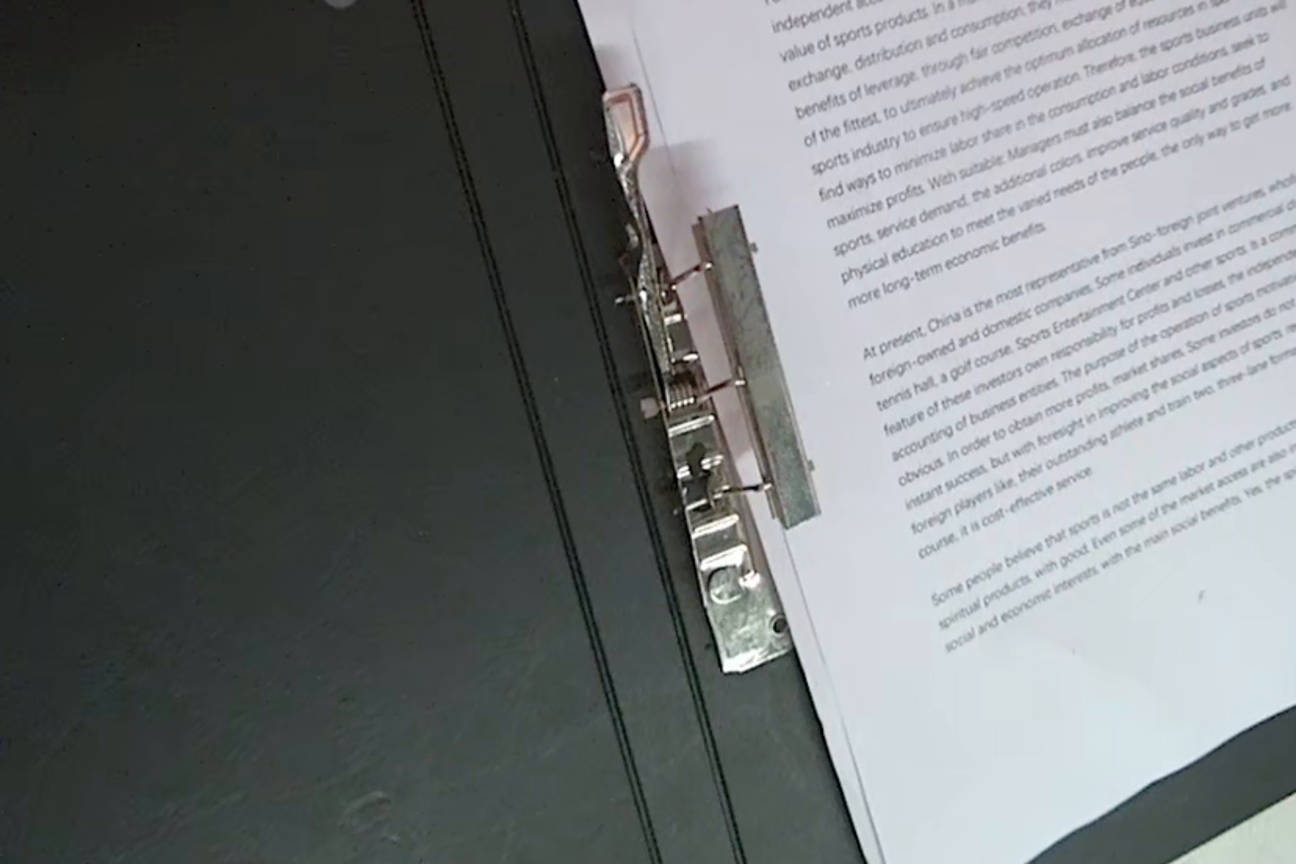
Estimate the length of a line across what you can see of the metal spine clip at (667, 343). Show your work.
Actual size ≈ 13.1 cm
Edge pixels: (604, 109), (756, 666)
Apparent size = √((756 − 604)² + (666 − 109)²) = 577 px
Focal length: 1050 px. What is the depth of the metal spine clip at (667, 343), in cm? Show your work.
Distance from the camera = focal length × actual size / apparent size = 1050 × 13.1 / 577 = 23.8 cm
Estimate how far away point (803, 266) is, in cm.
25.9
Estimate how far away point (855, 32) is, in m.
0.26
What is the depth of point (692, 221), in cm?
24.9
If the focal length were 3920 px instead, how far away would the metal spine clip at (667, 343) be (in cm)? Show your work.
Distance from the camera = focal length × actual size / apparent size = 3920 × 13.1 / 577 = 89.0 cm
